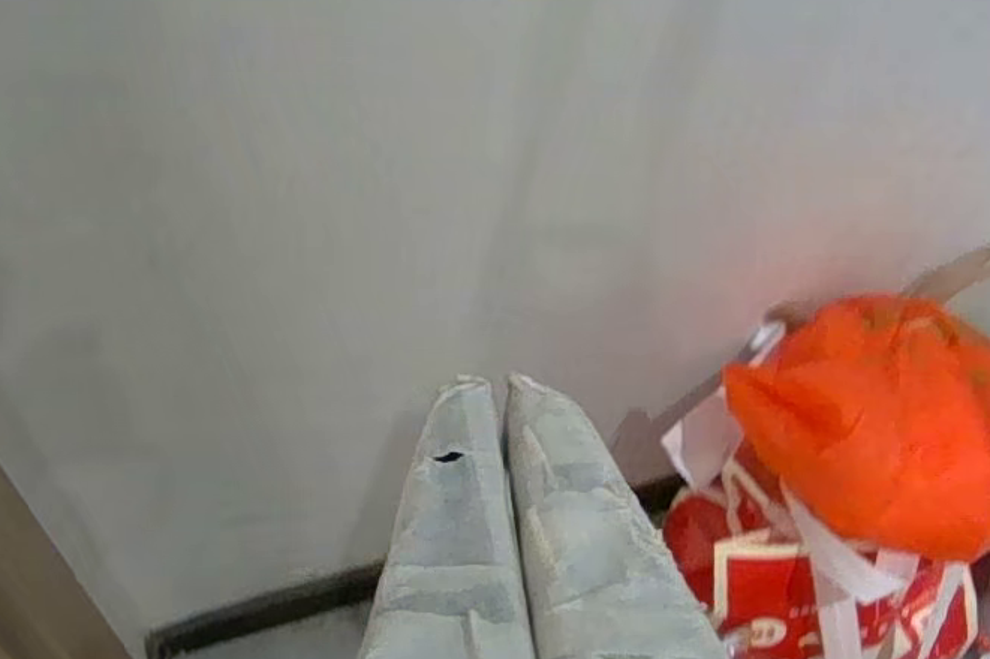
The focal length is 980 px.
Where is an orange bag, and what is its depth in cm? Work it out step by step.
Pixel: (887, 417)
Edges: (824, 307), (976, 556)
Size in the image = √((976 - 824)² + (556 - 307)²) = 292 px
Physical size ≈ 19.8 cm
Distance from the camera = focal length × physical size / size in the image = 980 × 19.8 / 292 = 66.5 cm
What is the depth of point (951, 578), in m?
0.666
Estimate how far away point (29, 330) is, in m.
0.538
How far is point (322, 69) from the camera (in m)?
0.464
